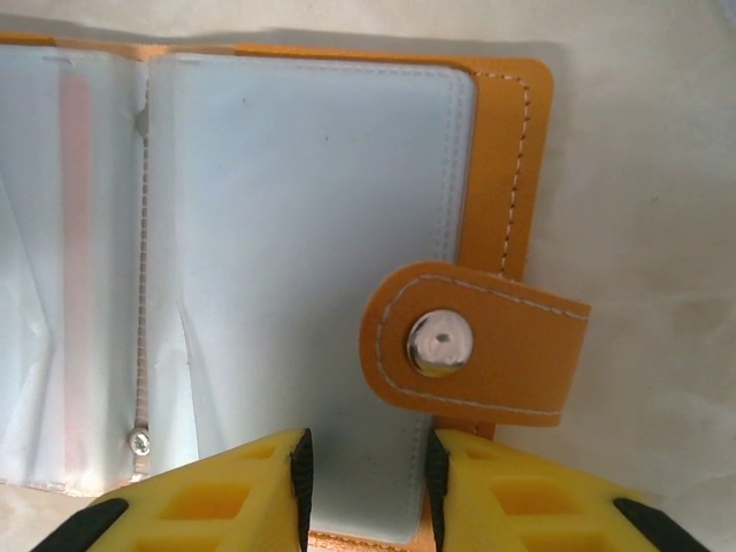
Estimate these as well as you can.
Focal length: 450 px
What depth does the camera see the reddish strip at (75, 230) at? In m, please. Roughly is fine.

About 0.09 m.

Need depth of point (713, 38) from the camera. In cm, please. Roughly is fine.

About 8 cm.

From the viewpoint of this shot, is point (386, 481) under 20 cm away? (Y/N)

Y.

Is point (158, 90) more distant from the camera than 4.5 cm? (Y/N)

Y.

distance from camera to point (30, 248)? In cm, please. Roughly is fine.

About 9 cm.

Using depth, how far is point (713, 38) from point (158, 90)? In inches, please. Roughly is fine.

About 4 in.

